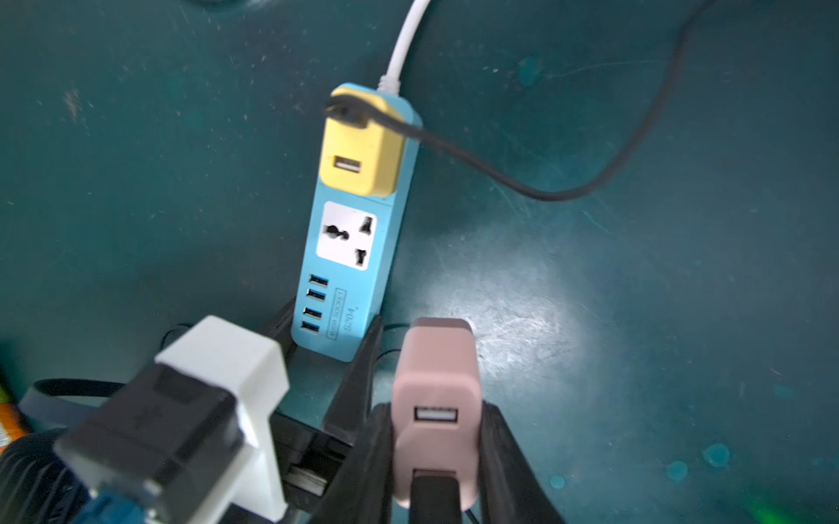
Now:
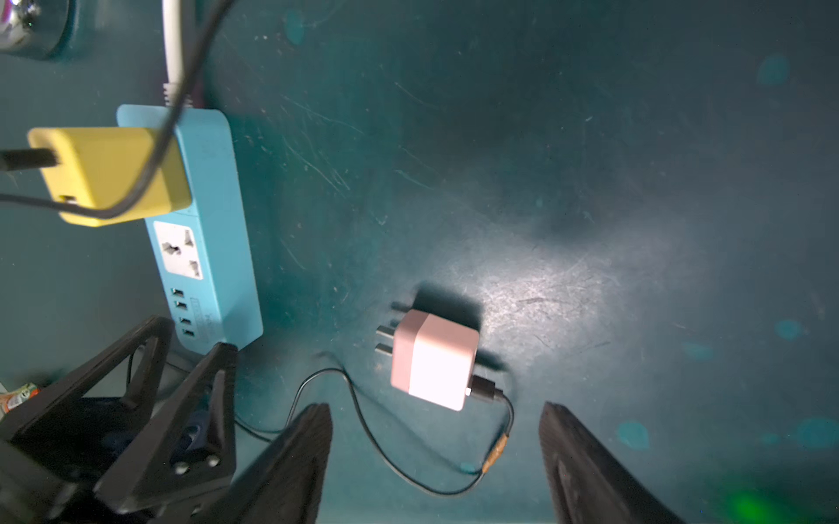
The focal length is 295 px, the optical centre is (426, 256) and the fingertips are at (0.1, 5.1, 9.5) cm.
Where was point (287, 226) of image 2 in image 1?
[449, 235]
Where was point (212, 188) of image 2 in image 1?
[402, 185]
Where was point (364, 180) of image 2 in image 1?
[548, 213]
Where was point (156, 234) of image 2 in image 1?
[322, 214]
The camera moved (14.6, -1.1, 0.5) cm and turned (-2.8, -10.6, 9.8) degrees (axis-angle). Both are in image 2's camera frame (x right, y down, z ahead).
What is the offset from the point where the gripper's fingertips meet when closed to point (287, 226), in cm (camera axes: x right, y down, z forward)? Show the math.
In image 1: (449, 235)
Lens distortion: small
Corrected for the turn = (449, 235) rotated by (2.8, 10.6, -9.8) degrees = (500, 211)
Parallax in x = 500 - 287 = 213 px
Pixels from centre = 500 - 426 = 74 px
Depth = (focal length × move right - pixels from centre × move ahead) / parallax = (295 × 14.6 - 74 × 0.5) / 213 = (4307 - 37) / 213 = 4270 / 213 = 20.0 cm
Right of the camera = (x - centre x) × depth / focal length = (287 - 426) × 20.0 / 295 = -9.4 cm
Down from the camera = (y - centre y) × depth / focal length = (226 - 256) × 20.0 / 295 = -2.0 cm
Offset = (right, down, depth) - fingertips = (-9.4, -2.0, 20.0) - (0.1, 5.1, 9.5) = (-9.5, -7.1, 10.5) cm
Between the fingers? no
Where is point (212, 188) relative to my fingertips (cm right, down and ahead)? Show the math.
In image 1: (402, 185)
Lens distortion: small
Corrected for the turn = (402, 185) rotated by (2.8, 10.6, -9.8) degrees = (443, 170)
Parallax in x = 443 - 212 = 231 px
Pixels from centre = 443 - 426 = 17 px
Depth = (focal length × move right - pixels from centre × move ahead) / parallax = (295 × 14.6 - 17 × 0.5) / 231 = (4307 - 8.5) / 231 = 4298.5 / 231 = 18.6 cm
Right of the camera ≈ -13.6 cm
Down from the camera ≈ -4.0 cm
Offset = (right, down, depth) - fingertips = (-13.6, -4.0, 18.6) - (0.1, 5.1, 9.5) = (-13.7, -9.1, 9.1) cm
Between the fingers? no
